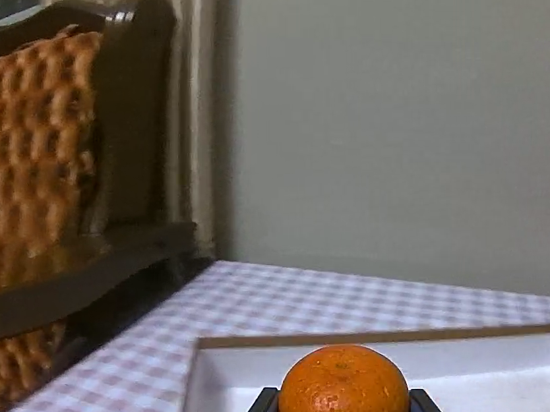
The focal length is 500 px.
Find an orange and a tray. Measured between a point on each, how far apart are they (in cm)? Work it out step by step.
Orange: pixel (343, 398), depth ≈ 13.0 cm
Tray: pixel (522, 378), depth ≈ 41.2 cm
Difference across the image ≈ 16.7 cm
Depth difference = 41.2 − 13.0 = 28.2 cm
Total distance = √(difference across the image² + depth difference²) = √(16.7² + 28.2²) = 32.8 cm
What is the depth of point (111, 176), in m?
0.57
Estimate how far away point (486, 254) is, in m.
0.67
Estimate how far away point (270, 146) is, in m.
0.70
